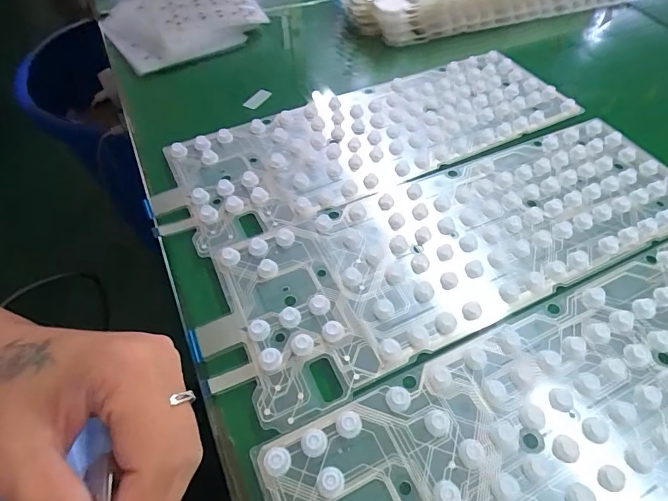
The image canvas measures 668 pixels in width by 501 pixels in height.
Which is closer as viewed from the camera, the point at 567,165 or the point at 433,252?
the point at 433,252

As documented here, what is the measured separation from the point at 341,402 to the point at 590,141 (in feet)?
0.952

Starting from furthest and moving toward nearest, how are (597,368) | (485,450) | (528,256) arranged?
(528,256) → (597,368) → (485,450)

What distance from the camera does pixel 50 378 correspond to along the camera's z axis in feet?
0.490

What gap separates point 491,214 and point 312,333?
0.151 meters

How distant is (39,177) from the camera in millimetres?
921

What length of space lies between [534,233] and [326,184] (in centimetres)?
14.7

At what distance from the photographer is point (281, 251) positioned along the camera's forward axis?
0.879 ft

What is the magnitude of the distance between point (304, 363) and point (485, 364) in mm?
97

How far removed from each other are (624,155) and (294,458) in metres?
0.327

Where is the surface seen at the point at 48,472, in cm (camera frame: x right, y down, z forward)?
(-9.2, 7.2, 13.7)

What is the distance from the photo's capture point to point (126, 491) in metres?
0.137

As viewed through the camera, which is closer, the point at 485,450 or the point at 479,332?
the point at 485,450

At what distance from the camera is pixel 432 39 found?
437mm

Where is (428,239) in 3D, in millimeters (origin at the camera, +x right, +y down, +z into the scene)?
(63, -8, 272)

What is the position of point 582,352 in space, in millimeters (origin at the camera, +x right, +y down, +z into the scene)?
(137, 56, 223)

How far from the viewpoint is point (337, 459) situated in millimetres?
195

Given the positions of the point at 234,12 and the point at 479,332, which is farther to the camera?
the point at 234,12

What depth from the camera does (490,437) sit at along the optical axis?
0.199m

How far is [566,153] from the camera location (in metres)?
0.321

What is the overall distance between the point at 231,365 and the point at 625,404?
205 millimetres

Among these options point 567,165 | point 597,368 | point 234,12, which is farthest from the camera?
point 234,12

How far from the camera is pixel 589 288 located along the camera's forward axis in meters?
0.247
